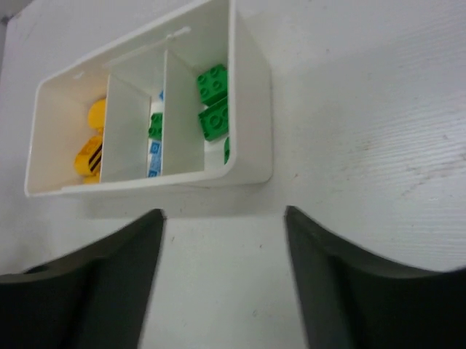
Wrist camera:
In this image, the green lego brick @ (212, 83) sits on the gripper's left.
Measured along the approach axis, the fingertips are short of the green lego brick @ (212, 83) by 172 millimetres.
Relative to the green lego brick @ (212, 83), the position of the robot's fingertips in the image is lower.
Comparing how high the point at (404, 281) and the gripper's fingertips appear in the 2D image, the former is lower.
